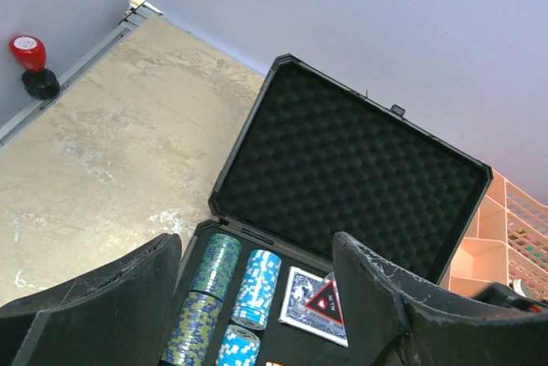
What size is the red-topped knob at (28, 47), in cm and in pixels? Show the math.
Physical size ≈ 4.0 cm
Edges: (28, 35), (28, 69)
Size in pixels = 69 - 35 = 34 px
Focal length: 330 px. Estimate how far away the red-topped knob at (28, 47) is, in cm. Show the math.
Depth = focal length × physical size / size in pixels = 330 × 4.0 / 34 = 38.8 cm
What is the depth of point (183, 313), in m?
0.32
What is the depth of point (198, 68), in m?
0.57
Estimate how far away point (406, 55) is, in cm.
54.5
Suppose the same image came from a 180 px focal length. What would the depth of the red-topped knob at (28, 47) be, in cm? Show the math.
Depth = focal length × physical size / size in pixels = 180 × 4.0 / 34 = 21.2 cm
